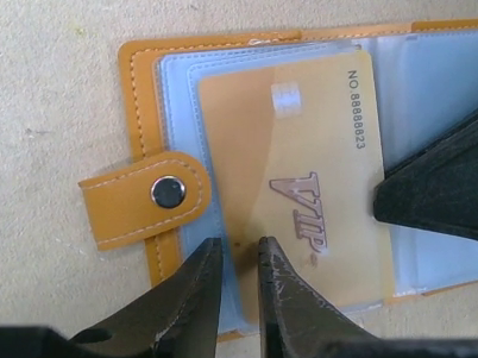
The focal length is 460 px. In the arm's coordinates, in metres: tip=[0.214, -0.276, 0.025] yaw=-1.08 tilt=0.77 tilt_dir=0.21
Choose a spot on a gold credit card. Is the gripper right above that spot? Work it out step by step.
Gold credit card: at (291, 127)
Going straight down, the gripper lands at: (237, 245)
Gap right in the picture ≈ 0.017 m
Gap up in the picture ≈ 0.038 m
Picture right, in the arm's axes = (cos(yaw), sin(yaw)) = (cos(-1.08), sin(-1.08)) = (0.471, -0.882)
Picture up, in the arm's axes = (-sin(yaw), cos(yaw)) = (0.882, 0.471)
Move = gap right × picture right + gap up × picture up = 0.017 × (0.471, -0.882) + 0.038 × (0.882, 0.471) = (0.042, 0.003) m
New position = tip + move = (0.214, -0.276) + (0.042, 0.003) = (0.256, -0.273) m
Length of the move = √(0.042² + 0.003²) = 0.042 m
Lined up (within 0.02 m)? 0.042 ≥ 0.02, so no
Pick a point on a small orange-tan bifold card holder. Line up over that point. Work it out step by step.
Small orange-tan bifold card holder: at (265, 133)
Going straight down, the gripper lands at: (237, 245)
Gap right in the picture ≈ 0.008 m
Gap up in the picture ≈ 0.036 m
Picture right, in the arm's axes = (cos(yaw), sin(yaw)) = (cos(-1.08), sin(-1.08)) = (0.471, -0.882)
Picture up, in the arm's axes = (-sin(yaw), cos(yaw)) = (0.882, 0.471)
Move = gap right × picture right + gap up × picture up = 0.008 × (0.471, -0.882) + 0.036 × (0.882, 0.471) = (0.036, 0.010) m
New position = tip + move = (0.214, -0.276) + (0.036, 0.010) = (0.250, -0.266) m
Length of the move = √(0.036² + 0.010²) = 0.037 m
Lined up before the move (within 0.02 m)? 0.037 ≥ 0.02, so no
